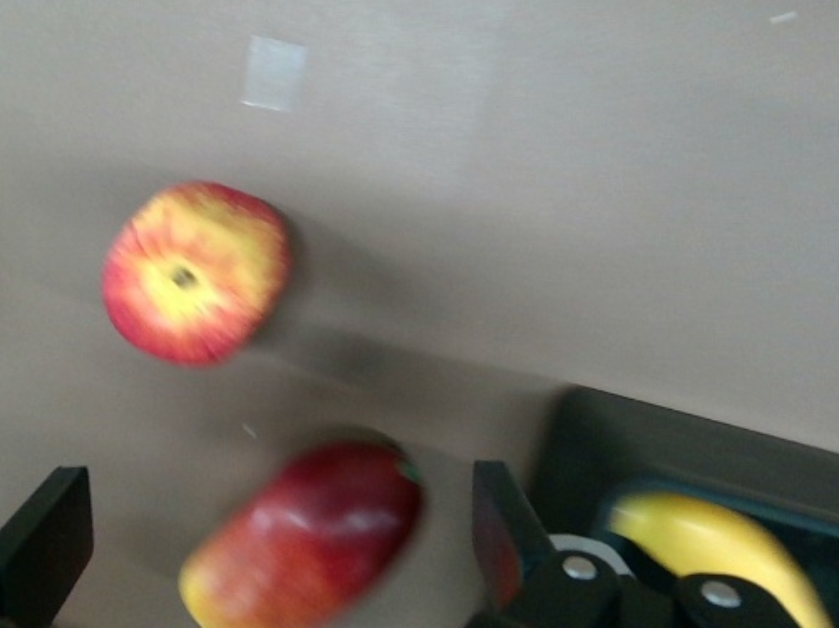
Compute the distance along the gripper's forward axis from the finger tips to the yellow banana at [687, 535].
10.3 cm

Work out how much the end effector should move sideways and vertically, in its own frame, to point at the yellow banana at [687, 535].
16.4 cm right, 7.5 cm down

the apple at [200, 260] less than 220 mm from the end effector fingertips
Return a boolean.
true

